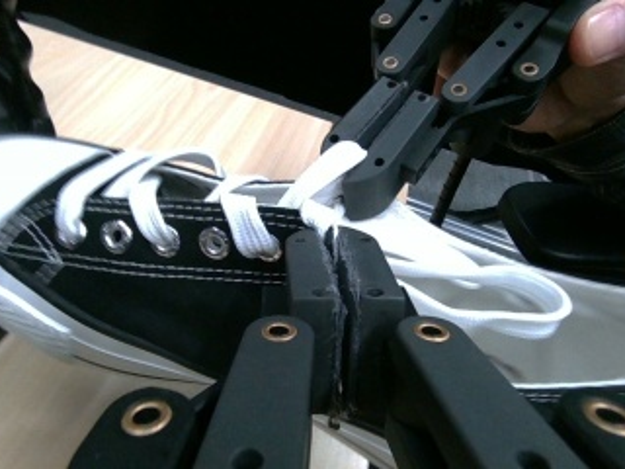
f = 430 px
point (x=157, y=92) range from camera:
45.2 centimeters
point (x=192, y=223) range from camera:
12.6 centimeters
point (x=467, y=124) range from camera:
14.3 centimeters
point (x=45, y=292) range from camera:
13.6 centimeters
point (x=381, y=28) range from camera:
15.6 centimeters
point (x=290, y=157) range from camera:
43.2 centimeters
